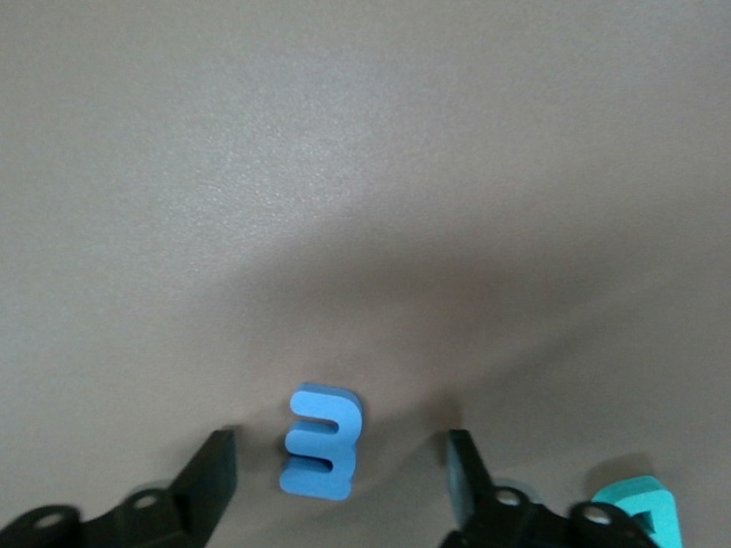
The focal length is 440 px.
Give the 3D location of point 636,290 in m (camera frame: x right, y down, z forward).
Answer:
(0.086, 0.004, 0.142)

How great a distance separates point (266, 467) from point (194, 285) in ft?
0.22

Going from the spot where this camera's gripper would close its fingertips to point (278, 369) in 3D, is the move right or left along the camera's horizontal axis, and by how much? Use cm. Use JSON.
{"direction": "left", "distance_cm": 2.0}

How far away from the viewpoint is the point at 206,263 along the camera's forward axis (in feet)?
0.47

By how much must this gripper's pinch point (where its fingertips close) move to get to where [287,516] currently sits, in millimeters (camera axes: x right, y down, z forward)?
(-18, 21, -10)

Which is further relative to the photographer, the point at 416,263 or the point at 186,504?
the point at 416,263

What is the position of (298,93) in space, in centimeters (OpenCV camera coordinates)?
(-2.2, -5.7, 13.5)

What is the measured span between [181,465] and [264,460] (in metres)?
0.03

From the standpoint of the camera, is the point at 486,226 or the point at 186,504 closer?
the point at 186,504

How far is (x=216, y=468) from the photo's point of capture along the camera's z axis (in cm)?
13.5

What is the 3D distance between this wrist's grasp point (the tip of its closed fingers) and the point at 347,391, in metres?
0.03

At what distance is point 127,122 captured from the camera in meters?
0.14

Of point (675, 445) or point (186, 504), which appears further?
point (675, 445)

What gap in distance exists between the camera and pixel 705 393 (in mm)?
145

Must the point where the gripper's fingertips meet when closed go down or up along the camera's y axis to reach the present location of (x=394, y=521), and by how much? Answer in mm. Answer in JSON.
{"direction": "down", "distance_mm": 22}

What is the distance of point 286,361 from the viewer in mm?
147

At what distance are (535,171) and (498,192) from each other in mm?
13

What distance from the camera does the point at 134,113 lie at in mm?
137

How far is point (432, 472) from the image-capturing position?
0.494ft

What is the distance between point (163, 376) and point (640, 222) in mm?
164

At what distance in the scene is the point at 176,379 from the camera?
149 mm

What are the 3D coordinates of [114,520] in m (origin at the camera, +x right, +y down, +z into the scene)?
(-0.063, 0.060, 0.108)

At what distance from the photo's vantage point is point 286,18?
0.434 feet

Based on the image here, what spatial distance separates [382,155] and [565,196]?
59 millimetres
